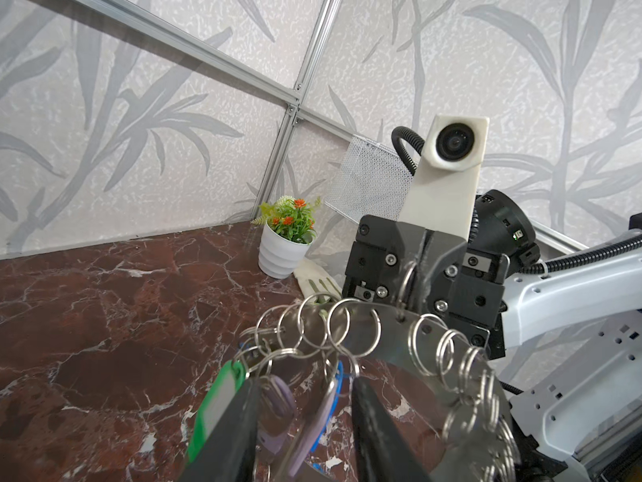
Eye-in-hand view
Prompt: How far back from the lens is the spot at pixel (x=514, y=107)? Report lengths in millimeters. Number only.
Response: 611

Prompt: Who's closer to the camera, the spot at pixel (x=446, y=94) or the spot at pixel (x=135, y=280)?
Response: spot at pixel (x=135, y=280)

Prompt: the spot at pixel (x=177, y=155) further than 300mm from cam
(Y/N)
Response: Y

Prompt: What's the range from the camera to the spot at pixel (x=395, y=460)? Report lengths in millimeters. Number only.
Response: 62

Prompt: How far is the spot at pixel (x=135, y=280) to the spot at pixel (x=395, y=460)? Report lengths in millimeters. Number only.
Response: 553

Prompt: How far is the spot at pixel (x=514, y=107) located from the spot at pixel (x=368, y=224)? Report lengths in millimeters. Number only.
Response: 615

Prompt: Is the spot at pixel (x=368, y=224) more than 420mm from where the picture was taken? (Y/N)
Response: N

